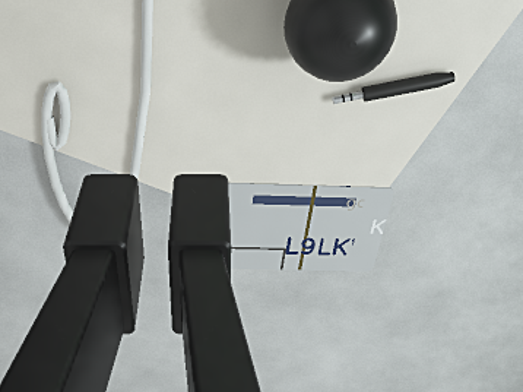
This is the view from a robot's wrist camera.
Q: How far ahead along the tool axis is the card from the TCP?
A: roughly 0.15 metres
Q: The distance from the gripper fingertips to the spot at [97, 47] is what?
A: roughly 0.16 metres
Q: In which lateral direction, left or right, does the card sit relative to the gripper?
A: right
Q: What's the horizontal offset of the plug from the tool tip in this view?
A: right by 0.09 metres
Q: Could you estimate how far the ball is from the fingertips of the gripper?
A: roughly 0.13 metres
